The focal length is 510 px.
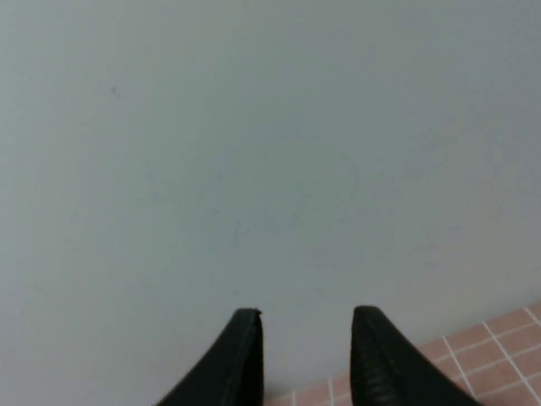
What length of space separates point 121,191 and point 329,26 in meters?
0.256

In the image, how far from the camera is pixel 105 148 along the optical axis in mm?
498

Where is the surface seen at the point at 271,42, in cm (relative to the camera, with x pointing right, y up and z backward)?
(0.1, 14.2, -45.5)

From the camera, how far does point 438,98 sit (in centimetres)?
49.0

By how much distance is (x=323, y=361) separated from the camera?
1.987ft

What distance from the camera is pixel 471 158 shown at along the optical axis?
519 millimetres

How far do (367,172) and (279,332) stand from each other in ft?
0.710

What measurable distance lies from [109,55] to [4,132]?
12.8 cm

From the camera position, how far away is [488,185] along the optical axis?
528 millimetres

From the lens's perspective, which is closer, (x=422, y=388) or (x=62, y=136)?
(x=422, y=388)

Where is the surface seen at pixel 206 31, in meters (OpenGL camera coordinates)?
(-0.055, 0.149, -0.451)

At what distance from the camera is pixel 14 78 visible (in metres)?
0.469

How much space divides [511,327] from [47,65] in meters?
0.543

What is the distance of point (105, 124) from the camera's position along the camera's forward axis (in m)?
0.487

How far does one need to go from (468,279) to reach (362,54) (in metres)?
0.278

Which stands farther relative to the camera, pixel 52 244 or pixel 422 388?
pixel 52 244

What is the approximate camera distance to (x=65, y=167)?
50.6 cm

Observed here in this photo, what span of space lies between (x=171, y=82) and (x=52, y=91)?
108 millimetres

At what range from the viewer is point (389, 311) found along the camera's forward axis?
578 mm

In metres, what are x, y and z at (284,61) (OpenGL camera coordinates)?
(0.013, 0.127, -0.464)
